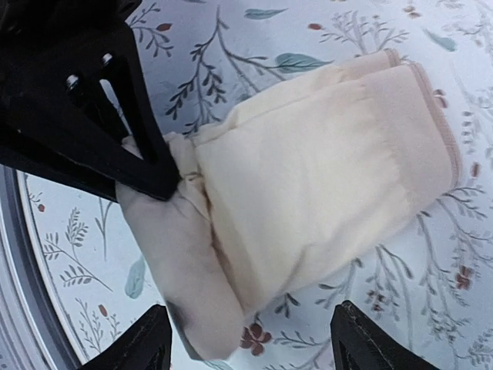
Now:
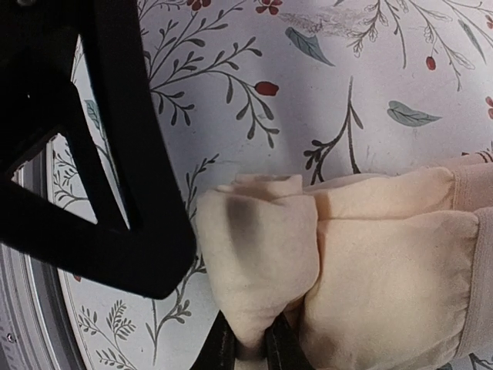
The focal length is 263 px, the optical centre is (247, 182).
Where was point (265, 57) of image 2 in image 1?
[162, 11]
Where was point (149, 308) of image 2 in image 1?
[96, 202]
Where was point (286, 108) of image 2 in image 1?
[177, 33]
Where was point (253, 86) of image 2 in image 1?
[155, 28]
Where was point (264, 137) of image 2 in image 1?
[164, 53]
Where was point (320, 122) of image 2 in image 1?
[199, 34]
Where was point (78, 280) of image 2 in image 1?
[43, 210]
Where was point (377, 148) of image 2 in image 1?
[240, 36]
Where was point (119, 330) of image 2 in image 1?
[75, 238]
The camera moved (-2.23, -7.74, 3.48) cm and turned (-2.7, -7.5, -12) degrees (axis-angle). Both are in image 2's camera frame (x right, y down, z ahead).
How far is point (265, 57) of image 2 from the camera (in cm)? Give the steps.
In image 1: (162, 11)
Lens distortion: too large to triangulate
Depth by eye ≈ 11.9 cm
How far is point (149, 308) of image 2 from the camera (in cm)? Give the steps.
In image 1: (96, 202)
Lens distortion: too large to triangulate
Depth by eye ≈ 11.9 cm
